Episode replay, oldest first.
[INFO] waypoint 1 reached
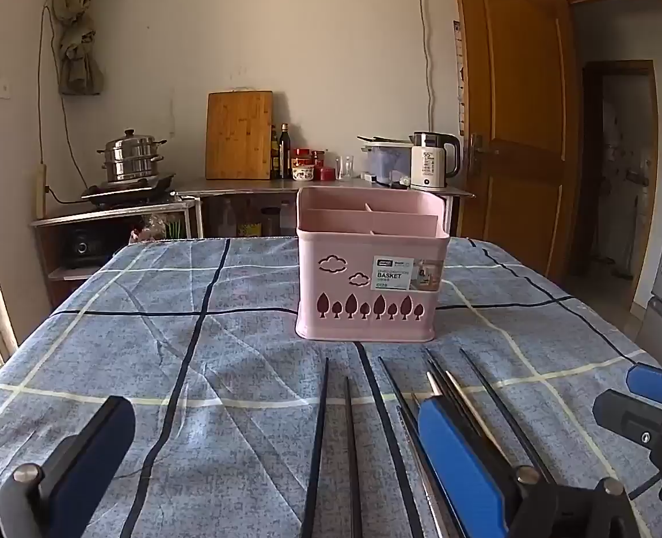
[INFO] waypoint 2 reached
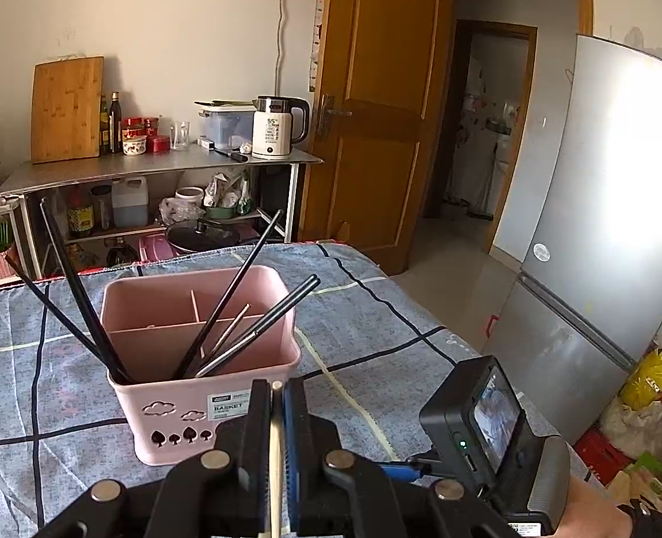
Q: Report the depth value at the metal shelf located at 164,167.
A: The metal shelf located at 164,167 sits 1.07 m from the camera.
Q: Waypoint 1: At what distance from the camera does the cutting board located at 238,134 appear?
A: Looking through the camera, the cutting board located at 238,134 is about 1.54 m away.
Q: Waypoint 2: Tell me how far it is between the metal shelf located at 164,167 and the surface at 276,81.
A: The surface at 276,81 lies at a distance from the metal shelf located at 164,167 of about 0.81 m.
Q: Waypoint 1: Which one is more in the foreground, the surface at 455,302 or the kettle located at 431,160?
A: Of the surface at 455,302 and the kettle located at 431,160, the shallower in depth is the surface at 455,302.
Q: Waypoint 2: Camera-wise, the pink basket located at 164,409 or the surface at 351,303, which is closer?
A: Of the pink basket located at 164,409 and the surface at 351,303, the lower depth value goes to the pink basket located at 164,409.
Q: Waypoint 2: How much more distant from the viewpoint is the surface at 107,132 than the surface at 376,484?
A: Measured from the camera, the surface at 107,132 sits behind the surface at 376,484 by 1.11 m.
